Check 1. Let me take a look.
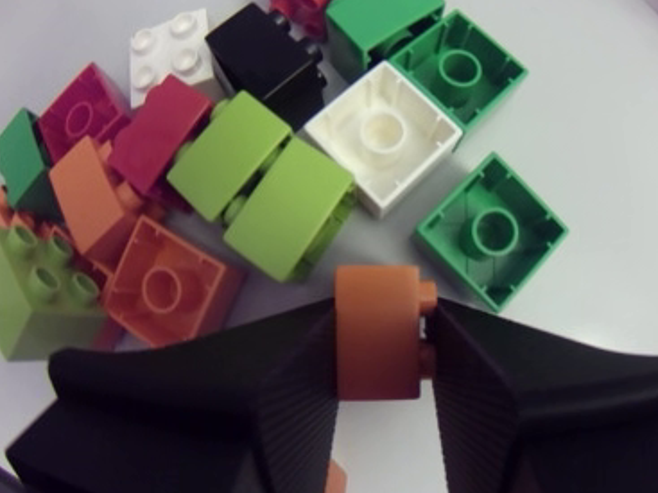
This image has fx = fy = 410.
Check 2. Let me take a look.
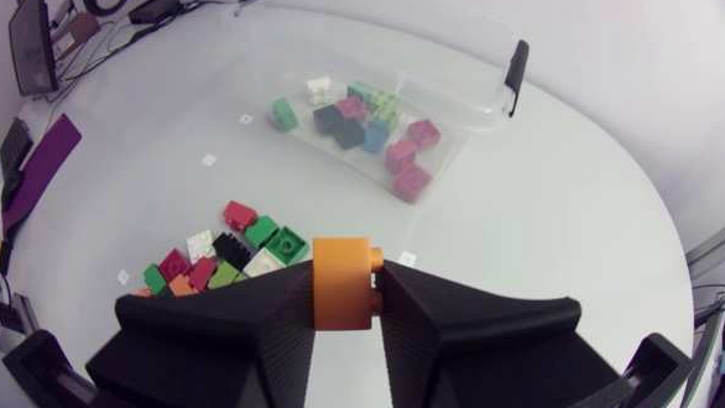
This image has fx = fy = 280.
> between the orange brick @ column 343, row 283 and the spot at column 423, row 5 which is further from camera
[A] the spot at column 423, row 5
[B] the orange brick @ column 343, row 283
A
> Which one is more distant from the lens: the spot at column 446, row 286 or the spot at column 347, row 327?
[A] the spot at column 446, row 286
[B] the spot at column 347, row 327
B
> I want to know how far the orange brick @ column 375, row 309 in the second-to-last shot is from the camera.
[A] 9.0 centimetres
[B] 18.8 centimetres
A
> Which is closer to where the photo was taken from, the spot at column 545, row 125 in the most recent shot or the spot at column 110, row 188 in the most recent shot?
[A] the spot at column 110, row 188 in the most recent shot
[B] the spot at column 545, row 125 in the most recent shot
A
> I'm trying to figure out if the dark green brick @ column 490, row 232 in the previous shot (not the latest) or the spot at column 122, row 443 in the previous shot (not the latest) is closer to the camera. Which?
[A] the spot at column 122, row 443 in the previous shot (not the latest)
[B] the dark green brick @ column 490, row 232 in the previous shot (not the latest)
A
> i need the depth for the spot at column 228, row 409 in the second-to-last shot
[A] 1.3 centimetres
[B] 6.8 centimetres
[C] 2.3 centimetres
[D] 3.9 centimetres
D
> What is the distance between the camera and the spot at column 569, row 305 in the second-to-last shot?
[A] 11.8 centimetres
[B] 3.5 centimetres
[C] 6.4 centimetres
A
